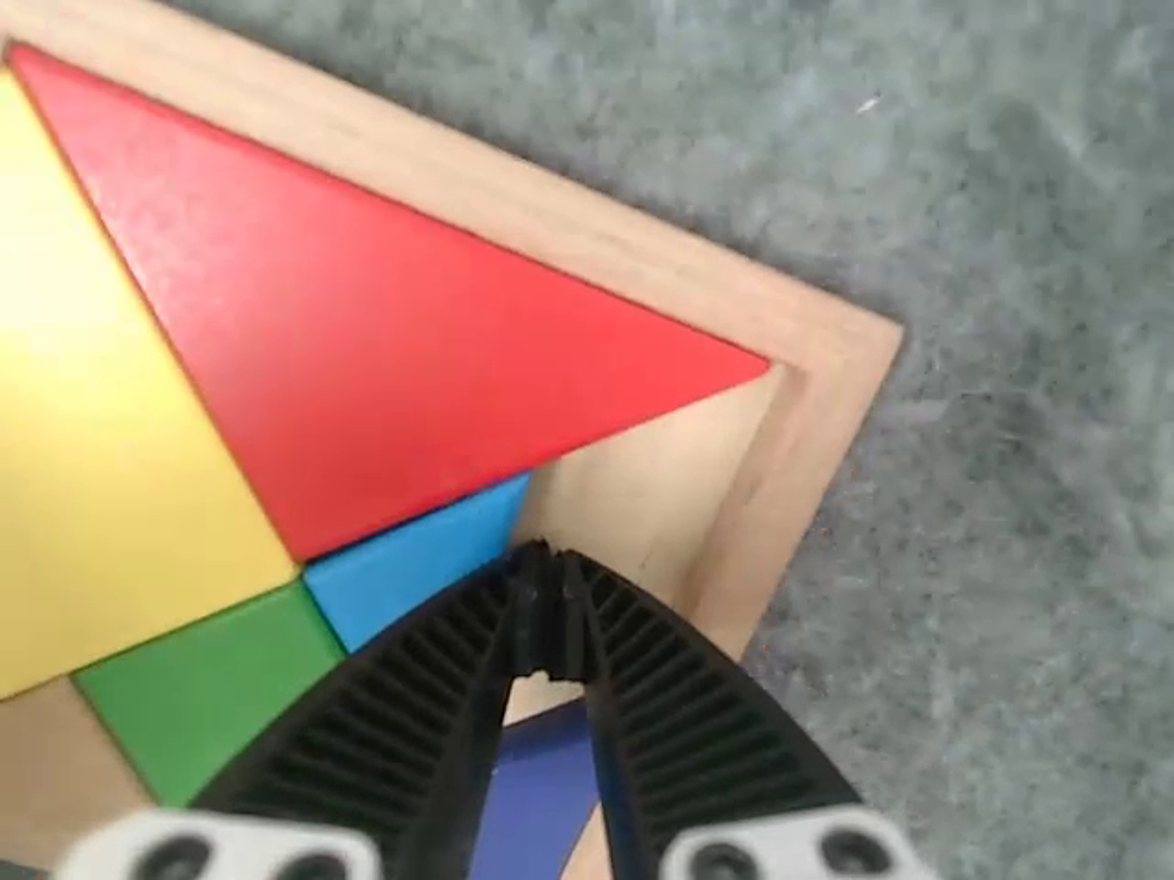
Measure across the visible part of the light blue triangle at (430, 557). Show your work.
Real size: about 2.9 cm
Opposite edges: (321, 612), (518, 513)
Size in pixels = sqrt((518 - 321)^2 + (612 - 513)^2) = 220 px
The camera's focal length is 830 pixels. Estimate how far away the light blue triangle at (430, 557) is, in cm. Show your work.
Depth = focal length * real size / size in pixels = 830 * 2.9 / 220 = 10.9 cm
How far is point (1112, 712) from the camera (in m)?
0.135
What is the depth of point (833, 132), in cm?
10.8
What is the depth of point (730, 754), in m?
0.088
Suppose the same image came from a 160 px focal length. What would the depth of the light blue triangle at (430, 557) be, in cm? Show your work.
Depth = focal length * real size / size in pixels = 160 * 2.9 / 220 = 2.1 cm
